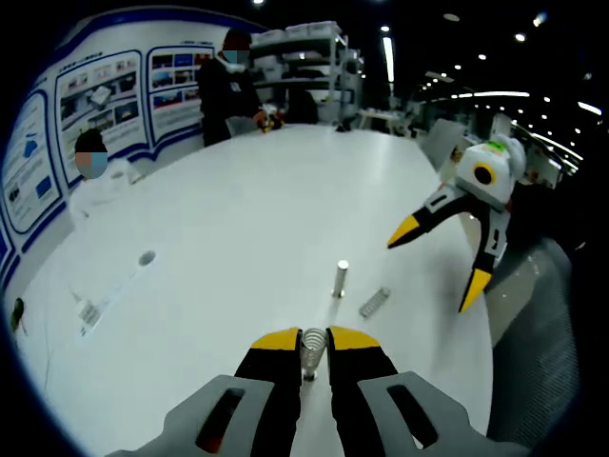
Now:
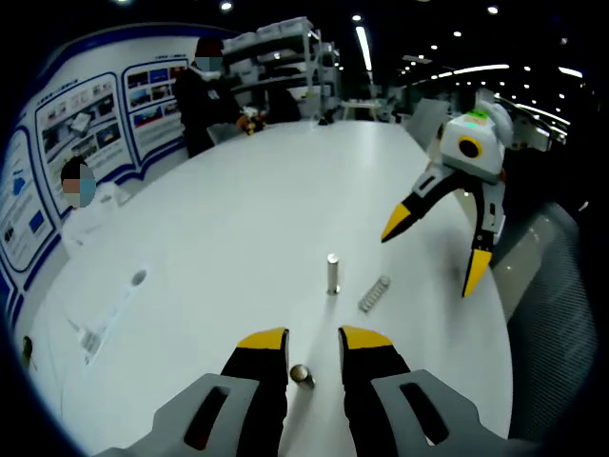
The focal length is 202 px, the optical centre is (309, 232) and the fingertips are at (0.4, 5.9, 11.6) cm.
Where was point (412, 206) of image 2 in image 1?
[421, 219]
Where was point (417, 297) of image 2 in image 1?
[414, 310]
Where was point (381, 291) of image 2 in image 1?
[381, 301]
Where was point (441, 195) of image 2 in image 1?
[449, 214]
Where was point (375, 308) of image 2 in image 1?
[374, 315]
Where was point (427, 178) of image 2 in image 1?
[439, 196]
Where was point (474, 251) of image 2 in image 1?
[475, 271]
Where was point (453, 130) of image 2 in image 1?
[470, 157]
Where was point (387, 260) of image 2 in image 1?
[389, 272]
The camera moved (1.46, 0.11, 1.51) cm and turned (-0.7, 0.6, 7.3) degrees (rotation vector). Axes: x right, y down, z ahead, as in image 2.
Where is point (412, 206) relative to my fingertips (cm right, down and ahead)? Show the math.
Same point in image 1: (421, 219)
Lens distortion: too large to triangulate
Depth by eye ≈ 20.5 cm
Right of the camera ≈ 11.6 cm
Down from the camera ≈ -3.0 cm
Offset = (right, down, depth) - fingertips = (11.6, -3.0, 20.5) - (0.4, 5.9, 11.6) = (11.2, -8.9, 8.9) cm
Between the fingers? no
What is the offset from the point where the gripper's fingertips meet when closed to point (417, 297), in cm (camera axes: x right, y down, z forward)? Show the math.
Same point in image 1: (414, 310)
Lens distortion: too large to triangulate
Depth by eye ≈ 21.9 cm
Right of the camera ≈ 13.6 cm
Down from the camera ≈ 8.1 cm
Offset = (right, down, depth) - fingertips = (13.6, 8.1, 21.9) - (0.4, 5.9, 11.6) = (13.2, 2.2, 10.3) cm
Between the fingers? no
